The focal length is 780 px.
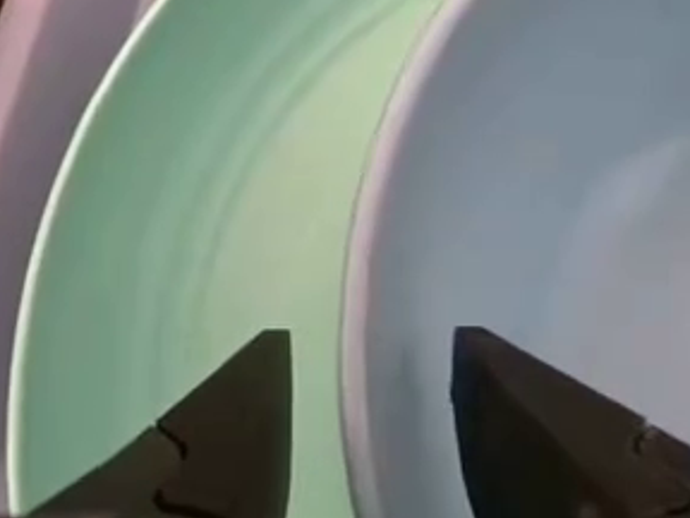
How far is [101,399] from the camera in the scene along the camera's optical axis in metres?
0.138

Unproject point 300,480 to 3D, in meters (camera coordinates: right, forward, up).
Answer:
(-0.009, 0.148, -0.042)

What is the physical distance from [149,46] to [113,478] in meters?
0.091

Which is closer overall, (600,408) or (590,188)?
(600,408)

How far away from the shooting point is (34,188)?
15.4 cm

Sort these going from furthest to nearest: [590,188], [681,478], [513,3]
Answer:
[590,188]
[513,3]
[681,478]

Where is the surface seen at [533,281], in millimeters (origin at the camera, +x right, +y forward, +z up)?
(31, 134, -4)

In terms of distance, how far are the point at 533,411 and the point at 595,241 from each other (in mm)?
65

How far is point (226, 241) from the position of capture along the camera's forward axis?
152 mm

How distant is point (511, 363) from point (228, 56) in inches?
3.29

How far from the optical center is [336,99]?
6.12 inches

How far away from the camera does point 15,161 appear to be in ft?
0.486

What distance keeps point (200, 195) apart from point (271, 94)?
0.081 feet

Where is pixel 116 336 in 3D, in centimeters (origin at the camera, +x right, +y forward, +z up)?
(-4.2, 14.0, -1.4)

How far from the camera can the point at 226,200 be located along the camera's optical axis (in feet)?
0.498

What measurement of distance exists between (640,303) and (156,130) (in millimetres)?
92

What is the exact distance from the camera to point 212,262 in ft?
0.496

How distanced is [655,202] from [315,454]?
77 millimetres

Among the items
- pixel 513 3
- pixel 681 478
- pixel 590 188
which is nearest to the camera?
pixel 681 478

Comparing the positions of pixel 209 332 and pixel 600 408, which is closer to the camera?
pixel 600 408

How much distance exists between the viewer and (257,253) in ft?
0.506

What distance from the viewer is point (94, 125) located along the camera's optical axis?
131 millimetres

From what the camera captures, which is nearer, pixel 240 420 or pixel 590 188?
pixel 240 420
